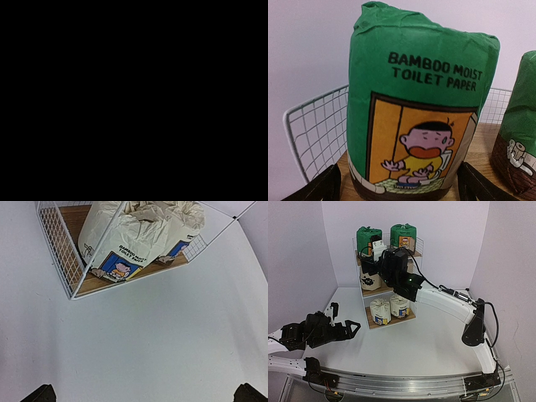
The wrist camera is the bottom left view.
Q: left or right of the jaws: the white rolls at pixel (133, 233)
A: left
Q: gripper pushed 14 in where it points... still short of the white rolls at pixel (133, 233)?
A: no
